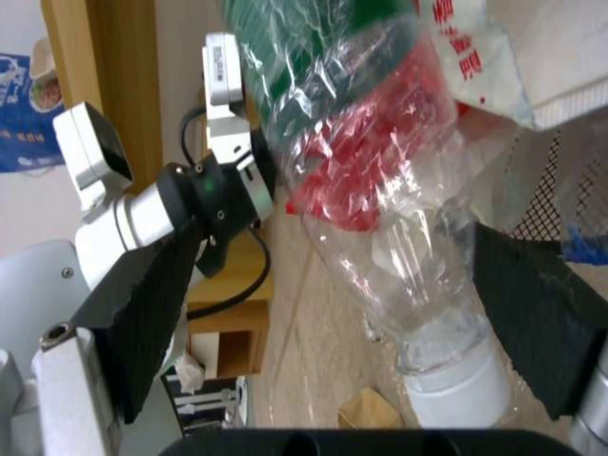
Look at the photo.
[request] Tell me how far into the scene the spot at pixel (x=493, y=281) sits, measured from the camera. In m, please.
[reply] I'd say 0.102m.
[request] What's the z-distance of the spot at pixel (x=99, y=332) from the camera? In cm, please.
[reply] That's 7.5cm.
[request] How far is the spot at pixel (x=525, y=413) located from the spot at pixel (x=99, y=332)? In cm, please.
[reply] It's about 44.7cm.
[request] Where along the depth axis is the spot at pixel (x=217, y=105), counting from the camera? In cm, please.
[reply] Looks like 19.8cm.
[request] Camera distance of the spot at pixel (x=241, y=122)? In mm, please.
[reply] The depth is 202mm.
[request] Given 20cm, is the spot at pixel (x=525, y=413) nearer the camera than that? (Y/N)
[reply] N
